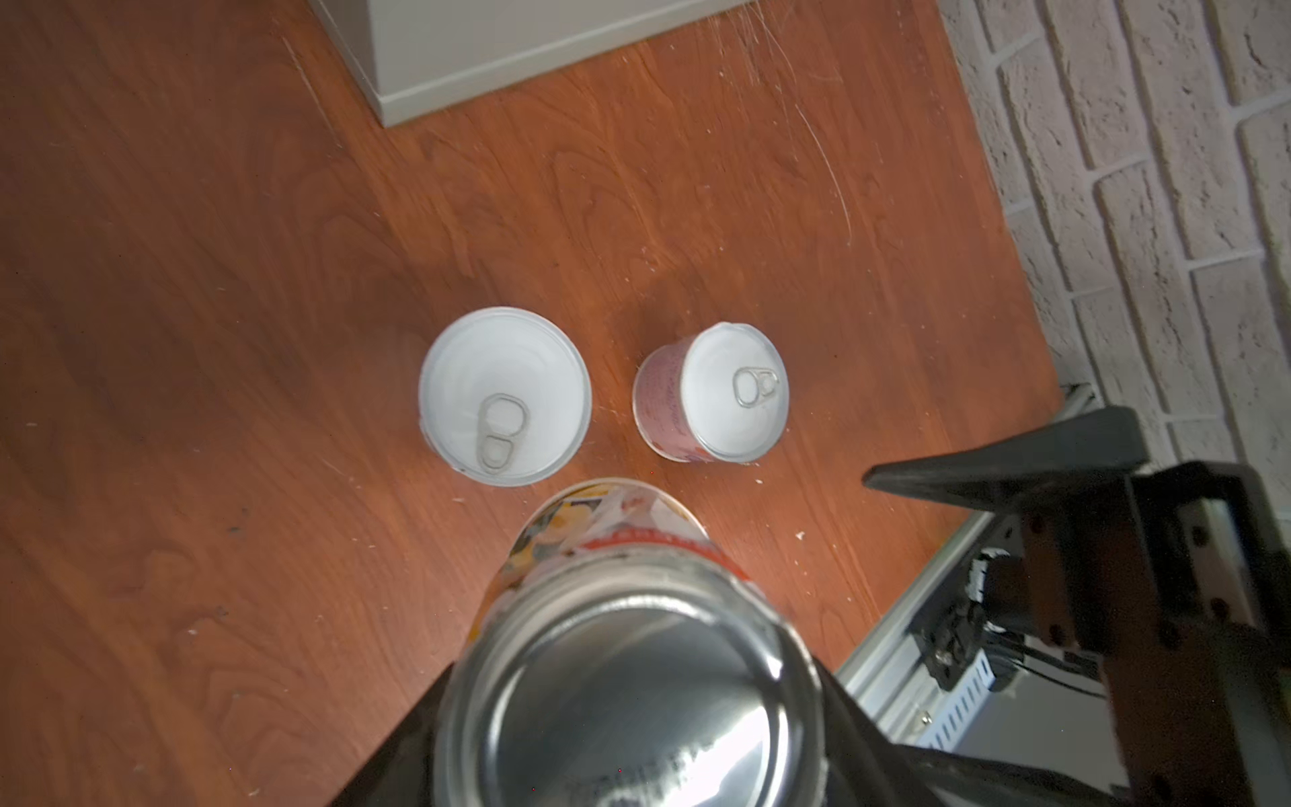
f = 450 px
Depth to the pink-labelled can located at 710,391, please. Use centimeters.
25.0
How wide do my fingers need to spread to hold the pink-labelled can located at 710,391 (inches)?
3.7
